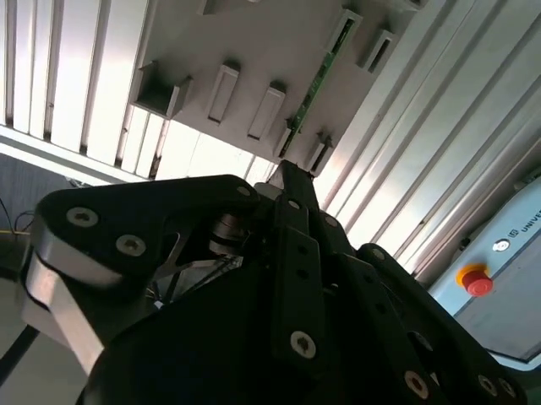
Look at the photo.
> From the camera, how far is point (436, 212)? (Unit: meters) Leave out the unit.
0.396
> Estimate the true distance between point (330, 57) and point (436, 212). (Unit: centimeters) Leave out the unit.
22.7
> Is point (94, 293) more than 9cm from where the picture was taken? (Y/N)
N
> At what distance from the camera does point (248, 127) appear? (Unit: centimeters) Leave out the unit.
34.2
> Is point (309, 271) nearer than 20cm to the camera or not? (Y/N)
Y
